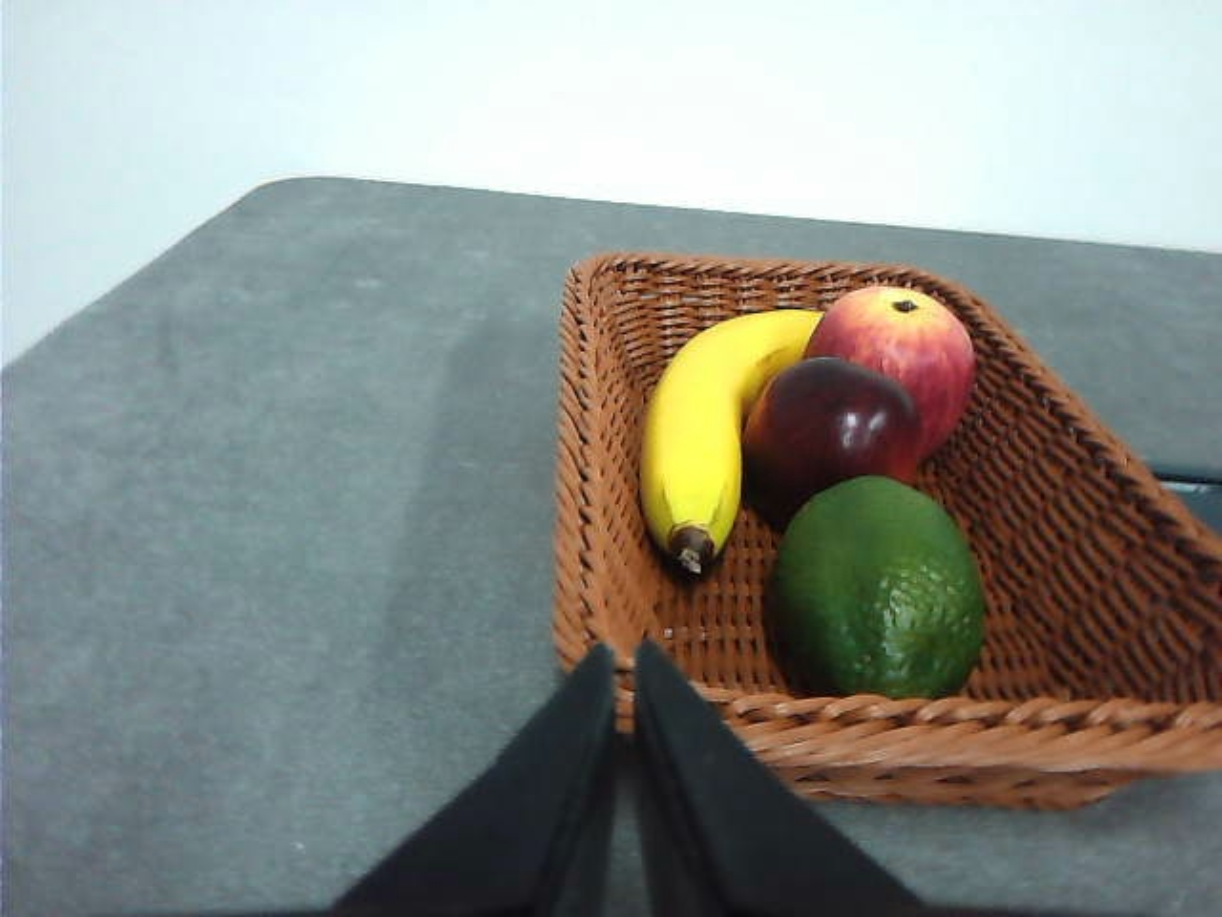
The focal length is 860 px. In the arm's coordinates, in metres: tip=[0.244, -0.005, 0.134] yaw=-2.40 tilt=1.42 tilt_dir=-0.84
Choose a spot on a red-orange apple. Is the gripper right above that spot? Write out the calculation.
Red-orange apple: pixel (894, 342)
Going straight down, the gripper lands: below the image
Gap right in the image ≈ 0.106 m
Gap up in the image ≈ 0.223 m
Image right, in the arm's axes = (cos(yaw), sin(yaw)) = (cos(-2.40), sin(-2.40)) = (-0.737, -0.675)
Image up, in the arm's axes = (-sin(yaw), cos(yaw)) = (0.675, -0.737)
Move = gap right · image right + gap up · image up = 0.106 · (-0.737, -0.675) + 0.223 · (0.675, -0.737) = (0.072, -0.236) m
Target = tip + move = (0.244, -0.005) + (0.072, -0.236) = (0.316, -0.241) m
Distance to move = √(0.072² + (-0.236)²) = 0.247 m
Lined up (within 0.02 m)? 0.247 ≥ 0.02, so no
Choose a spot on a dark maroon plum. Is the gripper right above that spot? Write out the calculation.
Dark maroon plum: pixel (833, 426)
Going straight down, the gripper lands: below the image
Gap right in the image ≈ 0.074 m
Gap up in the image ≈ 0.172 m
Image right, in the arm's axes = (cos(yaw), sin(yaw)) = (cos(-2.40), sin(-2.40)) = (-0.737, -0.675)
Image up, in the arm's axes = (-sin(yaw), cos(yaw)) = (0.675, -0.737)
Move = gap right · image right + gap up · image up = 0.074 · (-0.737, -0.675) + 0.172 · (0.675, -0.737) = (0.062, -0.177) m
Target = tip + move = (0.244, -0.005) + (0.062, -0.177) = (0.306, -0.182) m
Distance to move = √(0.062² + (-0.177)²) = 0.188 m
Lined up (within 0.02 m)? 0.188 ≥ 0.02, so no
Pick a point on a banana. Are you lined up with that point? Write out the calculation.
Banana: pixel (701, 426)
Going straight down, the gripper lands: below the image
Gap right in the image ≈ 0.031 m
Gap up in the image ≈ 0.185 m
Image right, in the arm's axes = (cos(yaw), sin(yaw)) = (cos(-2.40), sin(-2.40)) = (-0.737, -0.675)
Image up, in the arm's axes = (-sin(yaw), cos(yaw)) = (0.675, -0.737)
Move = gap right · image right + gap up · image up = 0.031 · (-0.737, -0.675) + 0.185 · (0.675, -0.737) = (0.102, -0.157) m
Target = tip + move = (0.244, -0.005) + (0.102, -0.157) = (0.346, -0.162) m
Distance to move = √(0.102² + (-0.157)²) = 0.187 m
Lined up (within 0.02 m)? 0.187 ≥ 0.02, so no
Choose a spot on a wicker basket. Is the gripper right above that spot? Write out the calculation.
Wicker basket: pixel (608, 574)
Going straight down, the gripper lands: below the image
Gap right in the image ≈ -0.001 m
Gap up in the image ≈ 0.096 m
Image right, in the arm's axes = (cos(yaw), sin(yaw)) = (cos(-2.40), sin(-2.40)) = (-0.737, -0.675)
Image up, in the arm's axes = (-sin(yaw), cos(yaw)) = (0.675, -0.737)
Move = gap right · image right + gap up · image up = -0.001 · (-0.737, -0.675) + 0.096 · (0.675, -0.737) = (0.066, -0.070) m
Target = tip + move = (0.244, -0.005) + (0.066, -0.070) = (0.310, -0.075) m
Distance to move = √(0.066² + (-0.070)²) = 0.096 m
Lined up (within 0.02 m)? 0.096 ≥ 0.02, so no
